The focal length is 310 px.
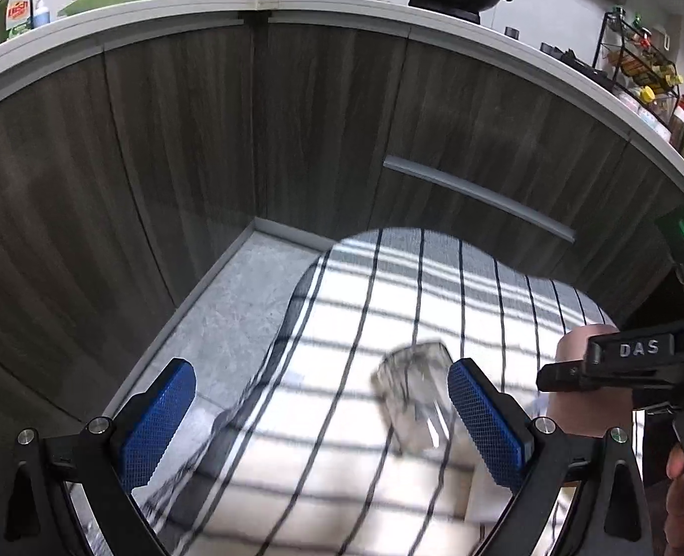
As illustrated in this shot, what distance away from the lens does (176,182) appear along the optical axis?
1.872 ft

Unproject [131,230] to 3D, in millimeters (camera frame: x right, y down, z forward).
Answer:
(-407, -92, 487)

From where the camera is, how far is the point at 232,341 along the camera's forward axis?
2.692 feet

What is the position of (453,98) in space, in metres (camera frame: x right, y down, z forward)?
(0.260, -0.402, 0.575)

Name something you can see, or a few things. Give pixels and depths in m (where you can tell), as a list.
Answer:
- clear glass [417,397]
- cloth [425,294]: 0.376 m
- brown cup [574,349]: 0.156 m

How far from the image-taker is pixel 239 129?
28.32 inches

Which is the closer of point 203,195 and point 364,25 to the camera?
point 364,25

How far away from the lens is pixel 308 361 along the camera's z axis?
29.4cm

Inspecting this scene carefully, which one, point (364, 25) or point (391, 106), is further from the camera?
point (391, 106)

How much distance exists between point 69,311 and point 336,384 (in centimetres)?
47.9

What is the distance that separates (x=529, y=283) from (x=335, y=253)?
1.024 feet

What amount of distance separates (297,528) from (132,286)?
1.879 ft

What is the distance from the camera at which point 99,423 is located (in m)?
0.06

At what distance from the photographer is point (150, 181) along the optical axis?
1.615 ft

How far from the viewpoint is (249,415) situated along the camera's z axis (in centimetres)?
24.7

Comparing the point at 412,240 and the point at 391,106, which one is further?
the point at 391,106

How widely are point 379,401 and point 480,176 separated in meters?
0.64

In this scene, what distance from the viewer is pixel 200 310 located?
0.86 m
